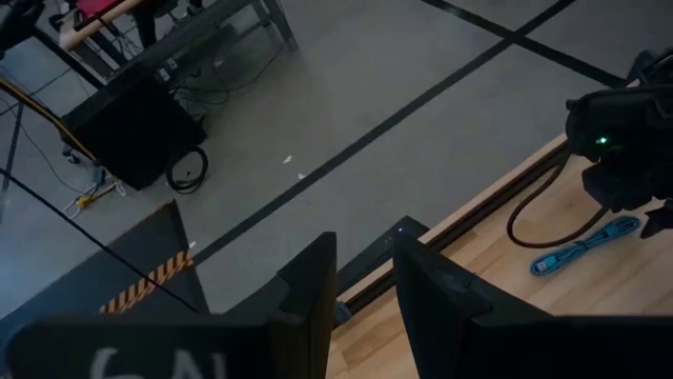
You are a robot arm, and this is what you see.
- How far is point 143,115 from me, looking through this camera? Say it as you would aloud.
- Seven feet.
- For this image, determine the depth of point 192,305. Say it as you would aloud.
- Six feet.
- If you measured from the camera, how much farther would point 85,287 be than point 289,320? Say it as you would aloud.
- Six feet.
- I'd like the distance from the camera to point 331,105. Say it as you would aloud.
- Seven feet.
